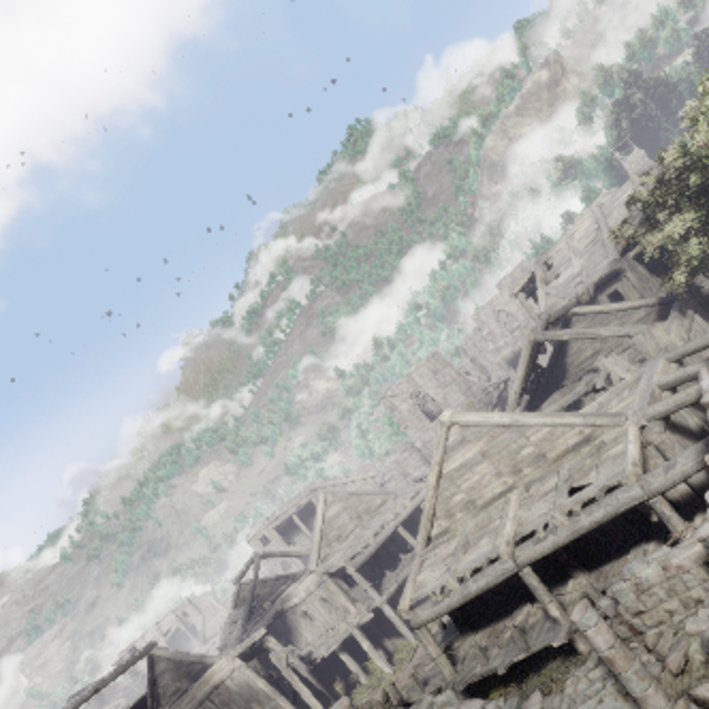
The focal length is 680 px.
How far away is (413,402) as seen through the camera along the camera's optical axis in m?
53.8

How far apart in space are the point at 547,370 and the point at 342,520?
594 inches

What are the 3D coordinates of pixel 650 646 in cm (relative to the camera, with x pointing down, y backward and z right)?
(634, -1374, 646)

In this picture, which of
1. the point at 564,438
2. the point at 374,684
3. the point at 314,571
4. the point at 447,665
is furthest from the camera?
the point at 314,571

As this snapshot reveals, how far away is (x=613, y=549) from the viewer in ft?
61.3

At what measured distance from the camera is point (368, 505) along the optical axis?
4115 centimetres

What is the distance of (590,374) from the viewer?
1124 inches

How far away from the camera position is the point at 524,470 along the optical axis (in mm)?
19717

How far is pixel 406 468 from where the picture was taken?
5694cm

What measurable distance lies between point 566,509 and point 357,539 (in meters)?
22.0

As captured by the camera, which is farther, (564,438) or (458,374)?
(458,374)

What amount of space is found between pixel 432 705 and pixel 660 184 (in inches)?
808

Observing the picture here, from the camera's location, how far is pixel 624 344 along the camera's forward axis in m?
28.2

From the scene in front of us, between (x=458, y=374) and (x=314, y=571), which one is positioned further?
(x=458, y=374)

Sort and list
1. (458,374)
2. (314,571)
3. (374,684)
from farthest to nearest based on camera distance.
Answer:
1. (458,374)
2. (314,571)
3. (374,684)

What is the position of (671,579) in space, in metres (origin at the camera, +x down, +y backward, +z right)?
(4.82, -13.61, 6.81)

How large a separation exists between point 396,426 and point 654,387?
48023 millimetres

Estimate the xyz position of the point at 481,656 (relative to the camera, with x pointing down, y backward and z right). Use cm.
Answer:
(894, -1909, 380)

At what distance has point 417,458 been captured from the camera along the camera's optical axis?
56.3 metres

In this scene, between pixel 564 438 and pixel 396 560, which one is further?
pixel 396 560

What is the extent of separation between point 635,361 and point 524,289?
66.1 ft

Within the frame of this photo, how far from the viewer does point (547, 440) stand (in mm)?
19048

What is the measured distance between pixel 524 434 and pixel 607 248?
1810 cm
